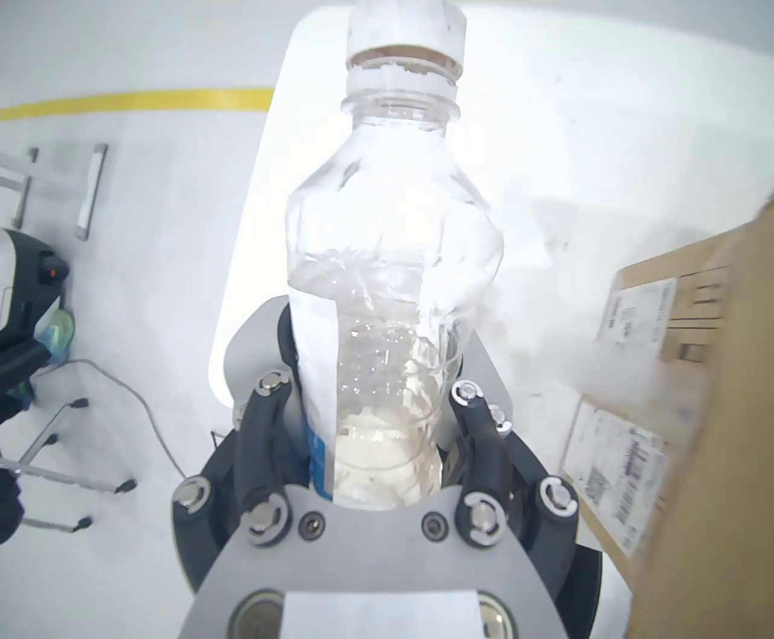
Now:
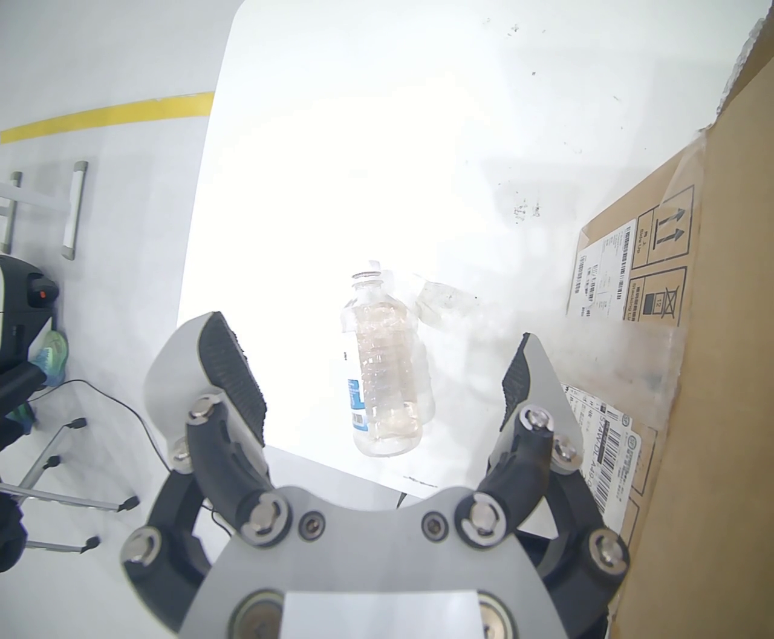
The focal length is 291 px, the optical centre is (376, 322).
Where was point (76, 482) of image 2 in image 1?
[73, 461]
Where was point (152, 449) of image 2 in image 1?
[153, 434]
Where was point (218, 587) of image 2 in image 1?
on the gripper
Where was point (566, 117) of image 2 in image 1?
[605, 162]
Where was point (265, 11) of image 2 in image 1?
[326, 28]
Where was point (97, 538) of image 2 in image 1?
[89, 519]
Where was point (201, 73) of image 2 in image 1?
[231, 67]
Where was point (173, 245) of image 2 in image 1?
[190, 235]
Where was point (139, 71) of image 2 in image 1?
[168, 58]
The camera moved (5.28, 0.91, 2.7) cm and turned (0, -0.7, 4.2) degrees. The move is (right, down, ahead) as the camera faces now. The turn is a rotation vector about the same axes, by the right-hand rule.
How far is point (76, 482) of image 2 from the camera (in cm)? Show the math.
In image 1: (73, 461)
Lens distortion: too large to triangulate
Depth ≈ 129.4 cm
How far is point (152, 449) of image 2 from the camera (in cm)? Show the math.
In image 1: (153, 434)
Lens distortion: too large to triangulate
Depth ≈ 116.7 cm
